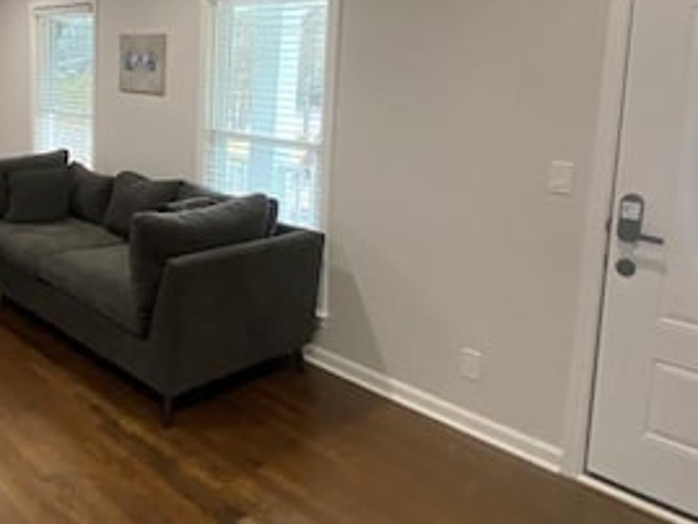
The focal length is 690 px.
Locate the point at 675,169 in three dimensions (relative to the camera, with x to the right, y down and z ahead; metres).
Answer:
(1.05, -0.35, 2.74)

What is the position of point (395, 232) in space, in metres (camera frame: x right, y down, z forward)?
(0.17, -0.16, 3.44)

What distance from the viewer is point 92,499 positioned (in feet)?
8.17

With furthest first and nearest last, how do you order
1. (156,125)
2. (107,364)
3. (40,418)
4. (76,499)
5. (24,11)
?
(24,11) → (156,125) → (107,364) → (40,418) → (76,499)

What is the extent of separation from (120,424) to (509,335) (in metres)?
1.68

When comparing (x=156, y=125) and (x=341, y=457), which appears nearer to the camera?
(x=341, y=457)

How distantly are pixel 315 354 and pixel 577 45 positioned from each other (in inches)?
77.8

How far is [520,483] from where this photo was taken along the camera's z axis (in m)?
3.08

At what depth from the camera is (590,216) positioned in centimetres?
292

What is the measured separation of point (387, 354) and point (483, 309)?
0.56 m

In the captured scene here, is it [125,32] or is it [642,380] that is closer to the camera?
[642,380]

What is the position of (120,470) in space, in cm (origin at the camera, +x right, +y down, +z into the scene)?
(-90, 81, 268)

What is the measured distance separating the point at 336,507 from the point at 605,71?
1.86 m

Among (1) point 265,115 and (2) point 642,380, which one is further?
(1) point 265,115

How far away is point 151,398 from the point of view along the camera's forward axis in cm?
330

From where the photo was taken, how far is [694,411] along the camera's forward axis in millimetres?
2920

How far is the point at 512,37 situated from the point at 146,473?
2.25 metres

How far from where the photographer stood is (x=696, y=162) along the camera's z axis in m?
2.71

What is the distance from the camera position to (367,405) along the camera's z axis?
351cm

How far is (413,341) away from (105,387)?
4.88 ft

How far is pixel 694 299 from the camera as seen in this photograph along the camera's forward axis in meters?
2.83

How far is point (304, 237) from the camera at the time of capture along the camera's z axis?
11.3ft

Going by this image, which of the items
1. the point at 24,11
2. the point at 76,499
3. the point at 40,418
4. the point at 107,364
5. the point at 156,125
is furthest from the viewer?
the point at 24,11
